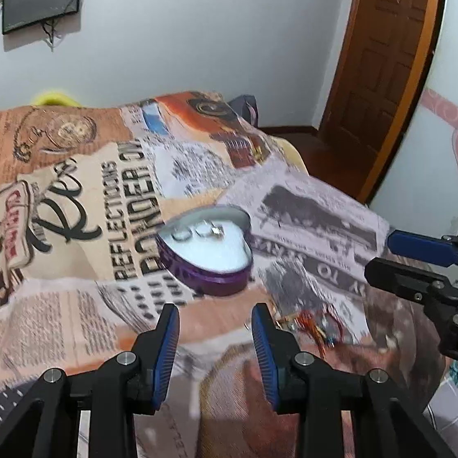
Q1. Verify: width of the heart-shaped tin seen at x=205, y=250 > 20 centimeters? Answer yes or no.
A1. no

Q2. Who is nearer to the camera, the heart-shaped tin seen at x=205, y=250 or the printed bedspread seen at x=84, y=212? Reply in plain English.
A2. The closer one is the heart-shaped tin.

